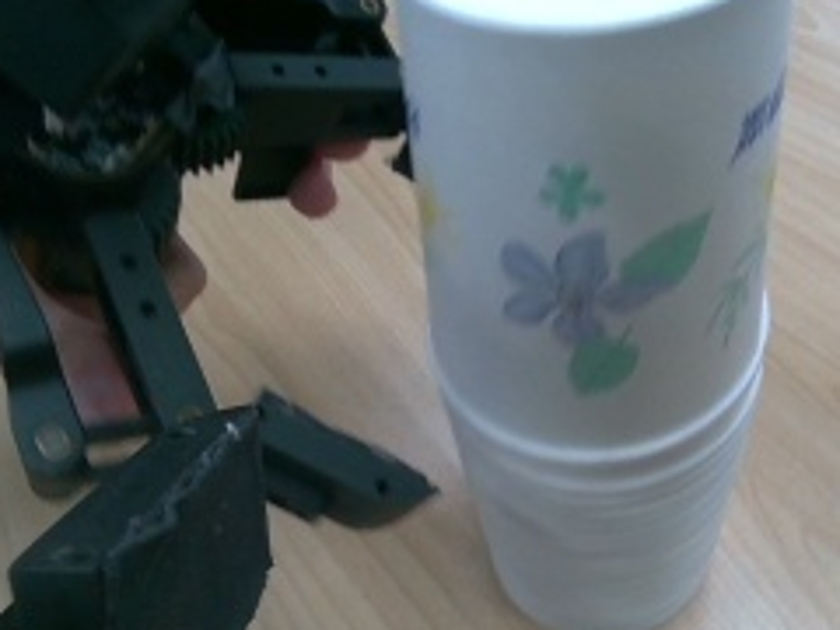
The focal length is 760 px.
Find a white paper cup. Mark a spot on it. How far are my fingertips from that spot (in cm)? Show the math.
Where the fingertips would meet: pixel (555, 446), depth ~ 11.2 cm
White paper cup: pixel (596, 92), depth ~ 9.5 cm
Ahead = object depth - fingertip depth = 9.5 - 11.2 = -1.7 cm
Right of the fingertips ~ 0.4 cm
Down from the fingertips ~ -4.5 cm
Straight-line distance = sqrt(ahead**2 + right**2 + down**2) = sqrt((-1.7)**2 + 0.4**2 + (-4.5)**2) = 4.8 cm
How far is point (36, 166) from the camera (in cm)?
14.2
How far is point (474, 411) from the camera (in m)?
0.15
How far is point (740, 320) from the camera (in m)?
0.13
